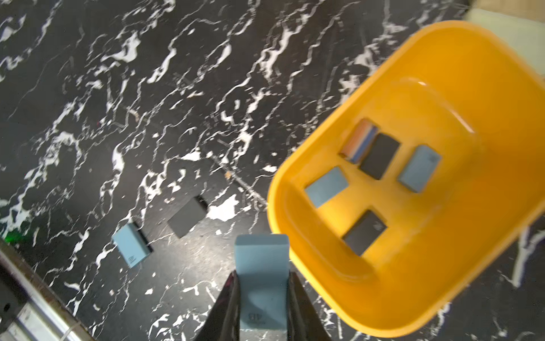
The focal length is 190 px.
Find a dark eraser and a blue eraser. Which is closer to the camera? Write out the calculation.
Dark eraser: pixel (373, 166), depth: about 20.9 cm
Blue eraser: pixel (133, 249), depth: about 23.0 cm
Compare the depths: 20.9 < 23.0
Closer: dark eraser
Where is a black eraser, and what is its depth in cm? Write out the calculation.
Pixel: (370, 226)
Edges: (350, 247), (378, 217)
Apparent span = sqrt((378 - 350)^2 + (247 - 217)^2) = 41 px
Actual span: about 4.3 cm
Distance = focal length * actual span / apparent span = 190 * 4.3 / 41 = 19.9 cm
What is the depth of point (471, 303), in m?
0.208
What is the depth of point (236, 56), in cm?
24.3
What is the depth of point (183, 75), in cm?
24.7
